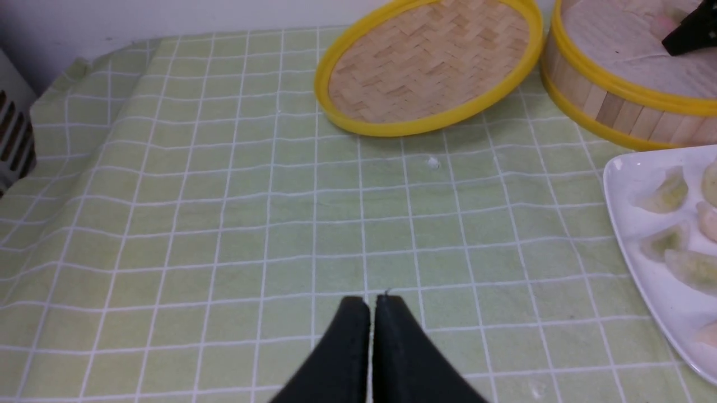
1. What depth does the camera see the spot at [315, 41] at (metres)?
0.683 metres, roughly.
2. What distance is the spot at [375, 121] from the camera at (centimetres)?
Depth: 54.2 centimetres.
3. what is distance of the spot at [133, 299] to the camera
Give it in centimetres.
That's 46.9 centimetres.
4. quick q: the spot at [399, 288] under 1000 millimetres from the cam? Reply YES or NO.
YES
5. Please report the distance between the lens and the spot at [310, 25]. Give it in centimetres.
About 70.3 centimetres.
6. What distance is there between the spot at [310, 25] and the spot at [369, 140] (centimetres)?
It comes to 23.8 centimetres.
